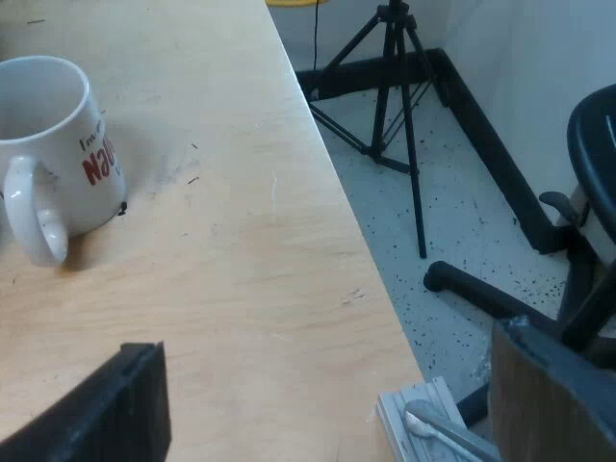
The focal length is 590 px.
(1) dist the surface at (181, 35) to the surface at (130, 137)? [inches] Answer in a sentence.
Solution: The distance separating the surface at (181, 35) and the surface at (130, 137) is roughly 5.6 inches.
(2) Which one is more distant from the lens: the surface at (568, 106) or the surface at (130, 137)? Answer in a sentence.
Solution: Comparing the surface at (130, 137) and the surface at (568, 106), the more distant object is the surface at (568, 106).
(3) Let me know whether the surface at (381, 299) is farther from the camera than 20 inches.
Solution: No.
